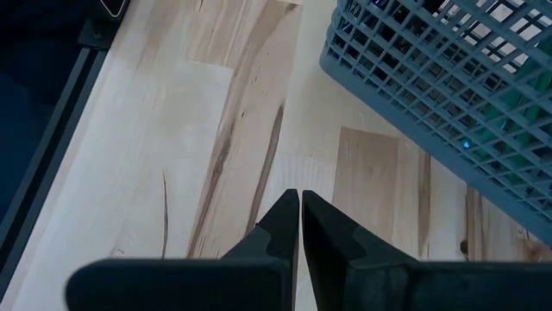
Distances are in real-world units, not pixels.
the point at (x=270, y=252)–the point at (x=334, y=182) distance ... 5.6 inches
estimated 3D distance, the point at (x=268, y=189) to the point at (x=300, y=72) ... 3.7 inches
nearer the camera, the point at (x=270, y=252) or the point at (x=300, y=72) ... the point at (x=270, y=252)
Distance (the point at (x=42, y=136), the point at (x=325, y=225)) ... 8.3 inches
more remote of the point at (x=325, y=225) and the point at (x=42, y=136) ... the point at (x=42, y=136)
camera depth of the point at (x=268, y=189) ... 7.5 inches
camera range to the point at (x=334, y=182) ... 7.7 inches
